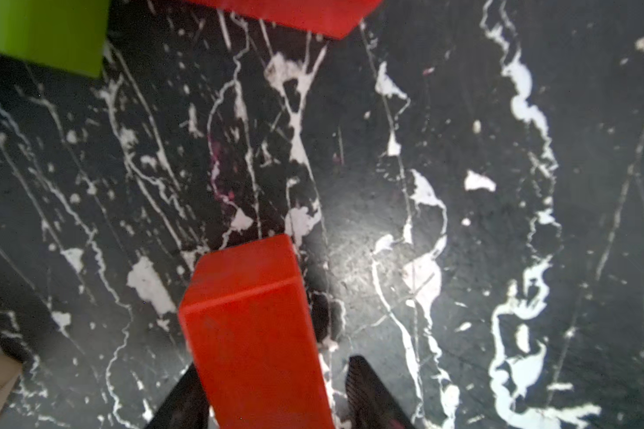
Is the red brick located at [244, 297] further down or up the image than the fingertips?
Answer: up
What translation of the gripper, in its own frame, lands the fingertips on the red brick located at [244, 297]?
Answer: 0.009m to the left / 0.042m up / 0.013m back
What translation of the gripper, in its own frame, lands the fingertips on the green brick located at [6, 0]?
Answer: 0.047m to the left / 0.095m up / 0.003m back
